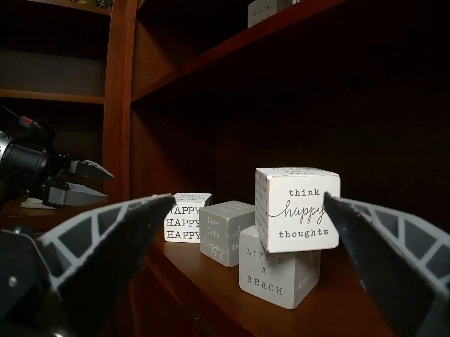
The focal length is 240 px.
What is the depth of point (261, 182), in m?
0.267
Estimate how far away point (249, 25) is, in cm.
47.0
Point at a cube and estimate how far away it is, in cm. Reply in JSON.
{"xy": [282, 278], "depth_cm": 25.3}
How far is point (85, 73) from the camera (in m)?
0.865
